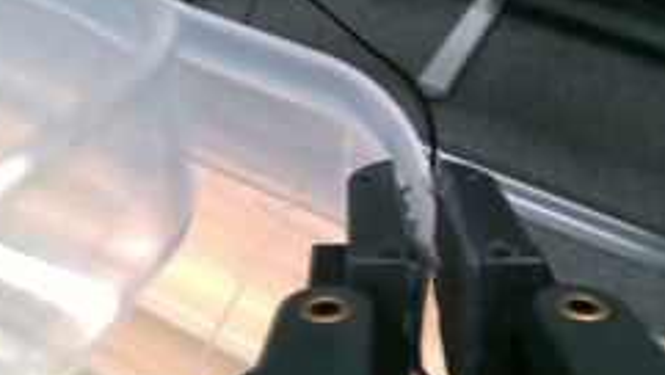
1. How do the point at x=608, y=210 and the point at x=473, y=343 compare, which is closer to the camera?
the point at x=473, y=343
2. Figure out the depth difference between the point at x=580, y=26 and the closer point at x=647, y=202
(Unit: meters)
approx. 0.35 m
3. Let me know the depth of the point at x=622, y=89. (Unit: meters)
approx. 1.36 m
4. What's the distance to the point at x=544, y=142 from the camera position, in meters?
approx. 1.24 m
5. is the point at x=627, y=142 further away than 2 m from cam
no
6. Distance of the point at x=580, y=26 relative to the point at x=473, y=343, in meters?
approx. 1.61 m
